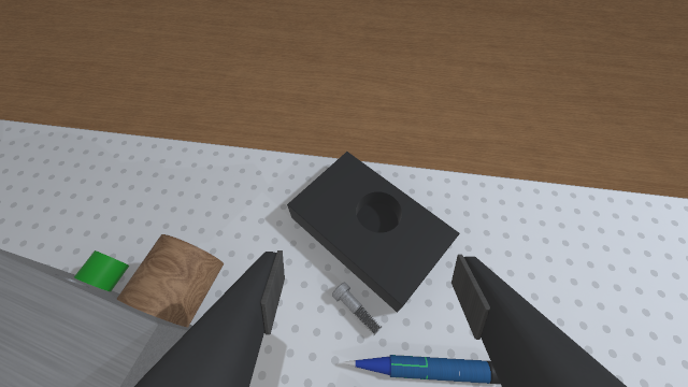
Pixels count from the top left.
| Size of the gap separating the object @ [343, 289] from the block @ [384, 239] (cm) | 0.9 |
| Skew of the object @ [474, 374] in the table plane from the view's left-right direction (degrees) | 3 |
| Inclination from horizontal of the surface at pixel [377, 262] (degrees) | 0 |
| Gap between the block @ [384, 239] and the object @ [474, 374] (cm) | 2.5 |
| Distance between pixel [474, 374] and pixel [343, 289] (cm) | 8.8 |
